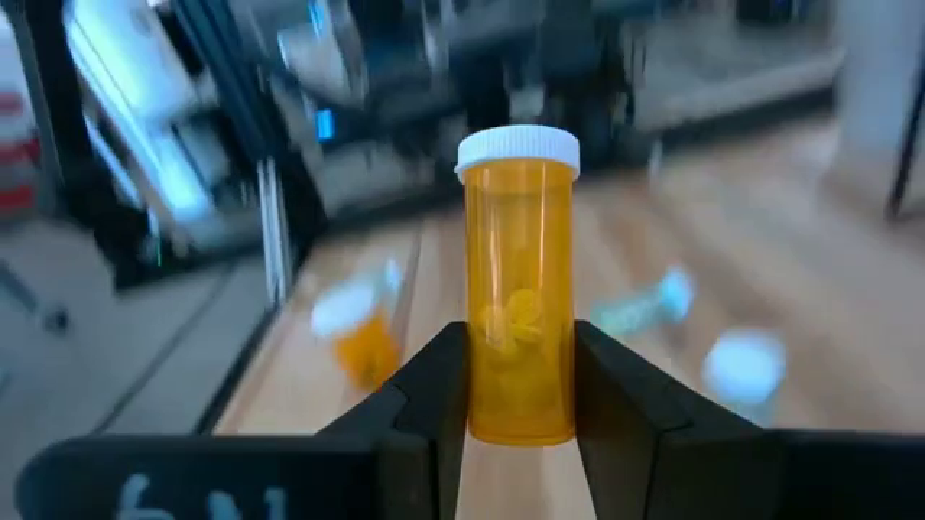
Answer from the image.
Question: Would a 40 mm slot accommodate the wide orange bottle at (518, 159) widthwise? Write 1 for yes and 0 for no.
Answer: 1

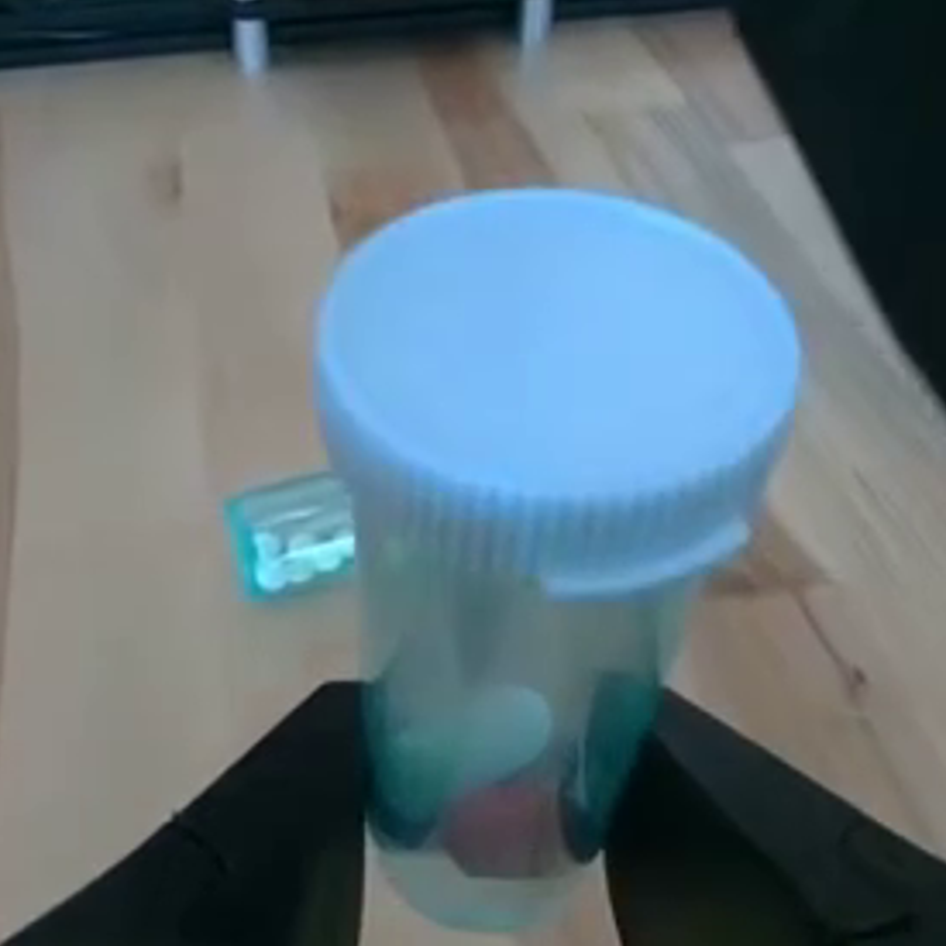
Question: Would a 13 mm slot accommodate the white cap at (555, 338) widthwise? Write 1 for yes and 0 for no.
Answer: 0

